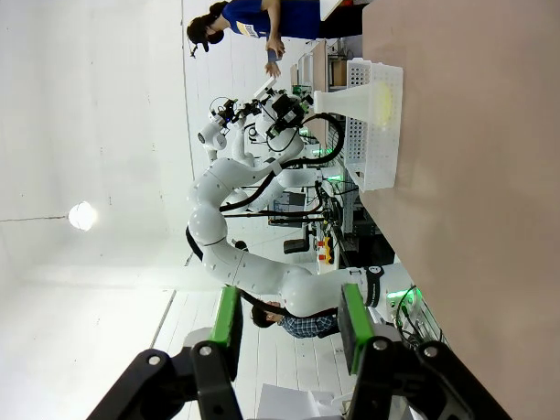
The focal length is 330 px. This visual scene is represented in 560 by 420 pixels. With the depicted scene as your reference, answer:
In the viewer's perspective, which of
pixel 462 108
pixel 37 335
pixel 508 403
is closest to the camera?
pixel 508 403

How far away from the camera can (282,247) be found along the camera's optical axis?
15.225 ft

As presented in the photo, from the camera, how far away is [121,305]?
3147 millimetres

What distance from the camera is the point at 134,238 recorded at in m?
4.377

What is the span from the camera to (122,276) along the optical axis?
3.580 metres

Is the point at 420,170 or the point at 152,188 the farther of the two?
the point at 152,188

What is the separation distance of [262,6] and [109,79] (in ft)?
9.579

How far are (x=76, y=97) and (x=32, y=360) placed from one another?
3225 millimetres

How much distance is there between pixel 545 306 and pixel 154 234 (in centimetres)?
473.9

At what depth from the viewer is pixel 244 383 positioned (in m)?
2.375

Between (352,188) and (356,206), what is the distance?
0.204m

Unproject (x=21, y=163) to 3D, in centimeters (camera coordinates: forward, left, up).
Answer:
(335.9, 336.2, 63.3)

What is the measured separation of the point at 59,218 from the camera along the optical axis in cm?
408.8

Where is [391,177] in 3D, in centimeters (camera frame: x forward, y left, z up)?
(71.6, -25.0, 7.5)

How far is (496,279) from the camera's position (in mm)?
353

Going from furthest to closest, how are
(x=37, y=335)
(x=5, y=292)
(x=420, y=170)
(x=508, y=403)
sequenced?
1. (x=5, y=292)
2. (x=37, y=335)
3. (x=420, y=170)
4. (x=508, y=403)

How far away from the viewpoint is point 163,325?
295.2 cm

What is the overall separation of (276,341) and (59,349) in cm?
211.2

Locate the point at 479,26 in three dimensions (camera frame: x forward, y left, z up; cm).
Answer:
(33.5, -26.4, 24.4)

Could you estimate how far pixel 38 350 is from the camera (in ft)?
7.819

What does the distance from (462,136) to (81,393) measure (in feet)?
9.748

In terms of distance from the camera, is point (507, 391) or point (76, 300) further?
point (76, 300)

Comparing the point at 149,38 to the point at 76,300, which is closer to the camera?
the point at 76,300
